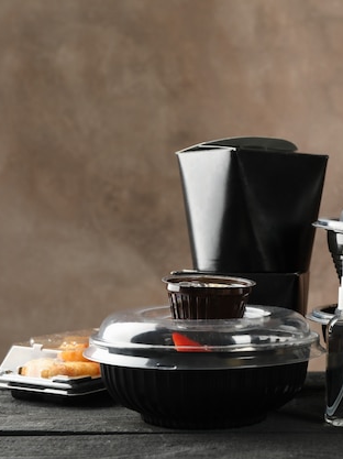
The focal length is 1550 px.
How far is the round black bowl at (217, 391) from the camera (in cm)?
118.3
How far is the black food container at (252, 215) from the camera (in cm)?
136.8
